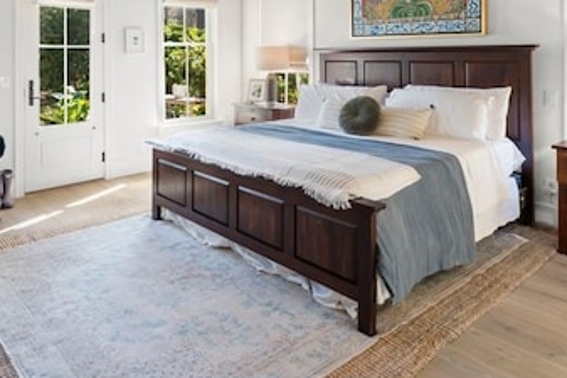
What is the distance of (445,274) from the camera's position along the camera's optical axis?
10.9 ft

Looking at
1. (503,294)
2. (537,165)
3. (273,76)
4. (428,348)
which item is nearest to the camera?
(428,348)

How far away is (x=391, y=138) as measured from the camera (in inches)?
152

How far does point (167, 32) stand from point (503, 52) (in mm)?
3574

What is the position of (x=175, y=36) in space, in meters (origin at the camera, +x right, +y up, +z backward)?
(-1.30, 1.85, -5.85)

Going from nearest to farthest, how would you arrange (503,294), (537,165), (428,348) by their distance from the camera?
1. (428,348)
2. (503,294)
3. (537,165)

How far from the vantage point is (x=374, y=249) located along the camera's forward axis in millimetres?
2585

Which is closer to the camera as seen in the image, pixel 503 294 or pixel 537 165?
pixel 503 294

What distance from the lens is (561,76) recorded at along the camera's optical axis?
4.07 m

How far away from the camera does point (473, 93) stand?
4.09 meters

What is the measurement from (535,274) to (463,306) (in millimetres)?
757

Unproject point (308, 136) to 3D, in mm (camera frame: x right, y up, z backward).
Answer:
(179, 406, -3872)

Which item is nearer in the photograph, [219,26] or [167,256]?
[167,256]

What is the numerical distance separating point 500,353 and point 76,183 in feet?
13.8

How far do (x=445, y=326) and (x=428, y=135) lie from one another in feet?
5.67

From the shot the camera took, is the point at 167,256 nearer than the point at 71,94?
Yes

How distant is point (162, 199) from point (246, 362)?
195 cm

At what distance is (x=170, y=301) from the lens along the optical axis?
2861mm

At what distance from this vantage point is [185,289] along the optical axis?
3.00 meters

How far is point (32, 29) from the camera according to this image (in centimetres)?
457

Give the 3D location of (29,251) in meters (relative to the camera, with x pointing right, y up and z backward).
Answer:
(-1.78, -0.43, -3.44)

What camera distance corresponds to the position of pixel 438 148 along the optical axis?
350 cm

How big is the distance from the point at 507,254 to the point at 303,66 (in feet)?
9.90
